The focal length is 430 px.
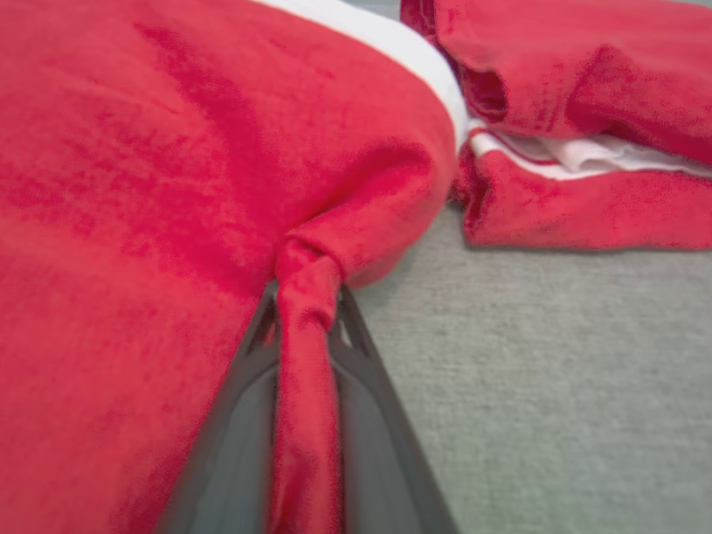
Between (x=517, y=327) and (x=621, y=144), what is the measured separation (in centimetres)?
7.7

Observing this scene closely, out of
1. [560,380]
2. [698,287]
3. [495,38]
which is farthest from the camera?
[495,38]

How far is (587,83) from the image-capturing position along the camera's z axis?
130mm

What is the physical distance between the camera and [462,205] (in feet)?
0.461

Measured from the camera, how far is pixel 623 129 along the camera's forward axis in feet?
0.473

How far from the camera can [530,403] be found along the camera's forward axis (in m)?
0.106

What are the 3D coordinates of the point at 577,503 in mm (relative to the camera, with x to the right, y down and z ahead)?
(47, 51, 94)

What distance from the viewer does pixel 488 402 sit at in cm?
10.5

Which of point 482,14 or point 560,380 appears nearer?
point 560,380

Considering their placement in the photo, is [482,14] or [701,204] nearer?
[701,204]

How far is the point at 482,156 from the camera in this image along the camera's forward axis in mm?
128

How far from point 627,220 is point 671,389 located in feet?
0.167

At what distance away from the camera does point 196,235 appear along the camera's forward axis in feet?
0.322

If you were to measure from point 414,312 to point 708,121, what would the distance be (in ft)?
0.360

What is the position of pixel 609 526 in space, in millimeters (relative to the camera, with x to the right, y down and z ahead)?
(53, 54, 92)

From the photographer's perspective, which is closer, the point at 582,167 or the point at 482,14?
the point at 582,167

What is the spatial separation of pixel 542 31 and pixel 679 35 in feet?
0.180

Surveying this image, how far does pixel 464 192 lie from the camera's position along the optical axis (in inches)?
5.29

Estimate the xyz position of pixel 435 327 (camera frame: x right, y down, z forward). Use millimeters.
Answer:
(20, 16, 115)

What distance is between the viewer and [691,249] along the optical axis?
0.143m

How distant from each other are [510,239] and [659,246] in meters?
0.051

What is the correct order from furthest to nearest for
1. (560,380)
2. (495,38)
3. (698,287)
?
(495,38) > (698,287) > (560,380)
